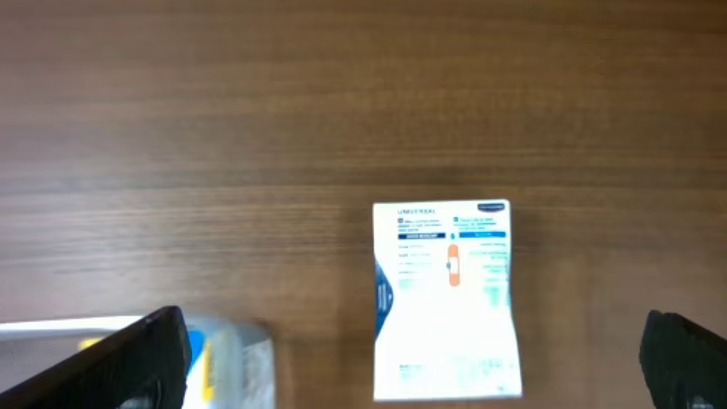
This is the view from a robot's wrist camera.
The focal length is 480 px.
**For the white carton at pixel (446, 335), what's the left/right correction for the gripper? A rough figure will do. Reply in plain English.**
To line the gripper up with the white carton at pixel (446, 335), it needs to move 0.01 m right.

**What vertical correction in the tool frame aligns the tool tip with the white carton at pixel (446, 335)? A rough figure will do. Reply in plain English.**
In the gripper frame, the vertical correction needed to align with the white carton at pixel (446, 335) is 0.13 m down.

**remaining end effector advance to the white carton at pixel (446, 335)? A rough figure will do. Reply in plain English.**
Looking down the gripper's axis, the fingertips are behind the white carton at pixel (446, 335) by 0.13 m.

